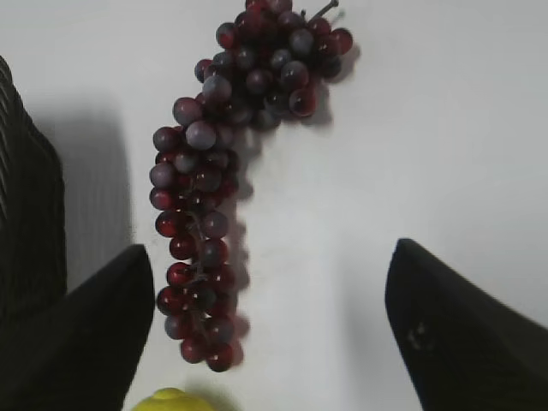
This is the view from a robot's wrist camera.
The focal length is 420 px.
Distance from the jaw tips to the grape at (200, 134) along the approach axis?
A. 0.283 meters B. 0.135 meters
B. 0.135 meters
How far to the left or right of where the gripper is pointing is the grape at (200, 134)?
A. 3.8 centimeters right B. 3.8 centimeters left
B. 3.8 centimeters left
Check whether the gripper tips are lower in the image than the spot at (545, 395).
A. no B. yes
A. no
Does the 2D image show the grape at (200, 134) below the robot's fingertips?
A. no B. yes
A. no
